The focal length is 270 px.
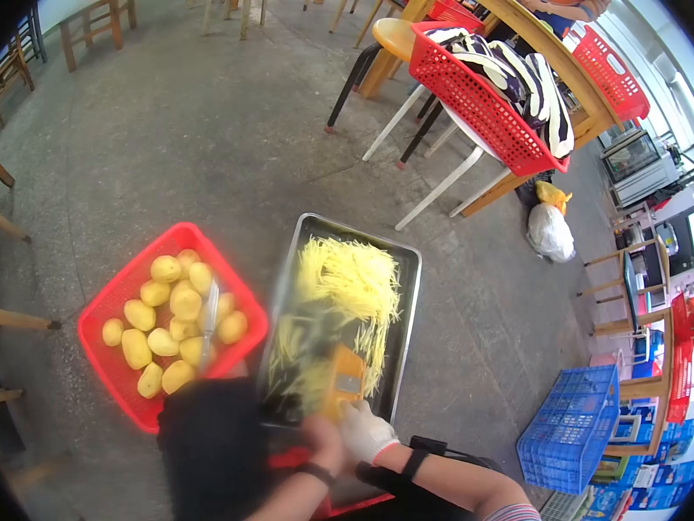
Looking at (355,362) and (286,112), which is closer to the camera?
(355,362)

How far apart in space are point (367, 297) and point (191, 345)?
1.501 feet

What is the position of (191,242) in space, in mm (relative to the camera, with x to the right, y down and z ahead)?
(-355, -42, 536)

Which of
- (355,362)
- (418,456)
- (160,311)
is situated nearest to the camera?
(418,456)

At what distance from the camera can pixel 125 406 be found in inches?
11.96

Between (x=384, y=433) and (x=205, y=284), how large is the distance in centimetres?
45.9

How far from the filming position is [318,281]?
68.1 cm

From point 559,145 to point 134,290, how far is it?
3.003ft

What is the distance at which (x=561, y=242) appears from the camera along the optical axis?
99.3cm

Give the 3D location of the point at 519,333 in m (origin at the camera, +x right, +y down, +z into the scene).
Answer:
(0.720, 0.300, 0.916)

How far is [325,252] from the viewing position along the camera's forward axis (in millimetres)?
700

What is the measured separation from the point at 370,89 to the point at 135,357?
3.859 feet

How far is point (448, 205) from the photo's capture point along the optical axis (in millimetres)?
920

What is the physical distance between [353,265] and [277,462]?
0.54 meters

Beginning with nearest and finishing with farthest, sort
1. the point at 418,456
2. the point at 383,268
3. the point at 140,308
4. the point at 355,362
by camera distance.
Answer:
1. the point at 418,456
2. the point at 140,308
3. the point at 355,362
4. the point at 383,268

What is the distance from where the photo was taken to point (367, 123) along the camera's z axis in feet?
2.95

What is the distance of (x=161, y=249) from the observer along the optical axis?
1.576ft

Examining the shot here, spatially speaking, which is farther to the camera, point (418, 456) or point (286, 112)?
point (286, 112)

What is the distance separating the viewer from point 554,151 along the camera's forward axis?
348 millimetres

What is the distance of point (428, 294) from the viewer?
817 millimetres

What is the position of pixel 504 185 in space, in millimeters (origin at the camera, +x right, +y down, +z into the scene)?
(538, -260, 773)

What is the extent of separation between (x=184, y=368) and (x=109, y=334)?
0.19 metres
